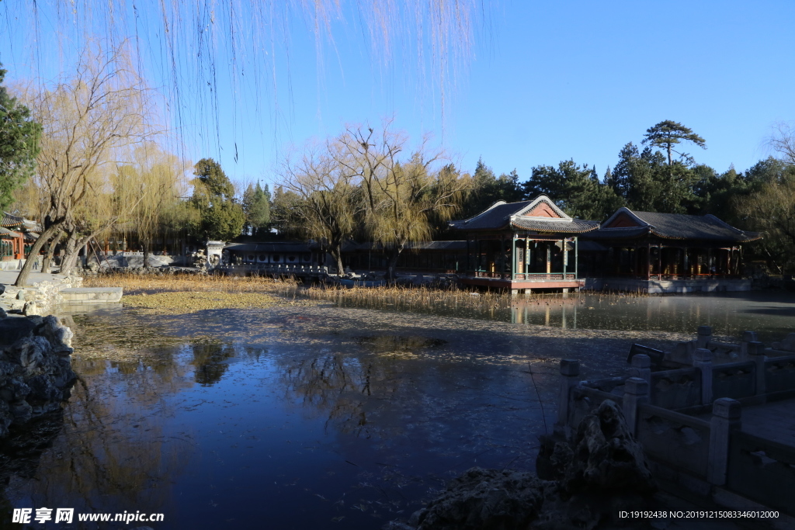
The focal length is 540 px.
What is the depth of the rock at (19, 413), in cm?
649.6
